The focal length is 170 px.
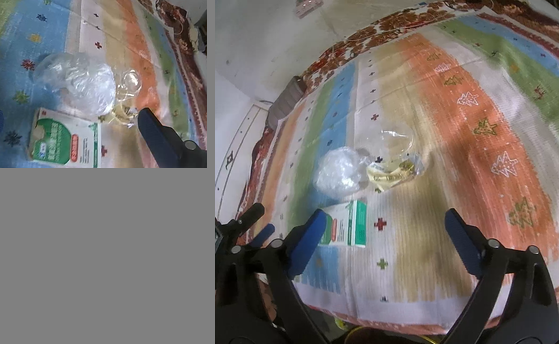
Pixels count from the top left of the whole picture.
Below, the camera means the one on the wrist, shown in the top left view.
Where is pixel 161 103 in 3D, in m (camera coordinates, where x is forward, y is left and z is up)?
(0.476, -0.174, -0.062)

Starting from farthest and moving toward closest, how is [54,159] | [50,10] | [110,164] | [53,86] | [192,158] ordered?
1. [50,10]
2. [110,164]
3. [53,86]
4. [54,159]
5. [192,158]

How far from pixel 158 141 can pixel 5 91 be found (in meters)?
0.193

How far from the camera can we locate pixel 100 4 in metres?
0.479

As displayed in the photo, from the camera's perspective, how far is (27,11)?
0.277m

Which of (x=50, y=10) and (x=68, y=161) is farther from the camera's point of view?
(x=50, y=10)

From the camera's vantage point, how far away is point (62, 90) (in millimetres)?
228

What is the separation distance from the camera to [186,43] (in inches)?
41.66

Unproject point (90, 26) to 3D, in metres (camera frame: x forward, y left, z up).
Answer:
(0.388, 0.031, 0.139)

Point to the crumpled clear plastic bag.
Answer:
(81, 85)

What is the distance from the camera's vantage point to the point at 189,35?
3.573ft

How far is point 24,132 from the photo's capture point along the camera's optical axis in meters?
0.190

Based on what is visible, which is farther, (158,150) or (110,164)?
(110,164)

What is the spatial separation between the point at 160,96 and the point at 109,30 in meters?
0.246

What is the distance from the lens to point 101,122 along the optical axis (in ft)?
0.943

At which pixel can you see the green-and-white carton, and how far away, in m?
(65, 142), 0.196 m

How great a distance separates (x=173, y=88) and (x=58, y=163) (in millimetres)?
516

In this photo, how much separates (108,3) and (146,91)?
320 millimetres

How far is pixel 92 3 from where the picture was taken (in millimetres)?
452
